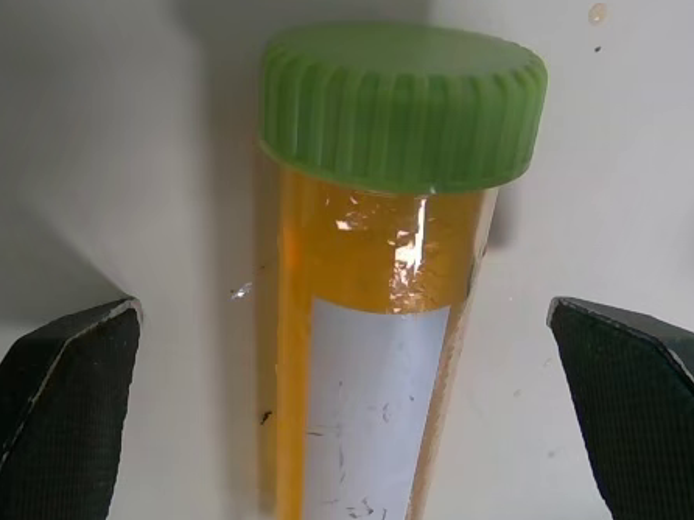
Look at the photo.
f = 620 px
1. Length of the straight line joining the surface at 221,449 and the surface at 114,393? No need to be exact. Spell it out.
fifty-one millimetres
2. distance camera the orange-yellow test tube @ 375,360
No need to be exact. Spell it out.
eighty-eight millimetres
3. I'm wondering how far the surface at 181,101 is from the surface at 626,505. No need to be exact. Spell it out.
eighty-three millimetres
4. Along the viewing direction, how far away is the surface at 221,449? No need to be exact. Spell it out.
one hundred thirty-two millimetres
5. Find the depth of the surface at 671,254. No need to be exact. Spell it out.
one hundred thirty-one millimetres
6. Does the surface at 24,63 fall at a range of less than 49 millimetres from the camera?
no
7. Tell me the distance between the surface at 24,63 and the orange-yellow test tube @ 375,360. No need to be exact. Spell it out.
sixty-five millimetres
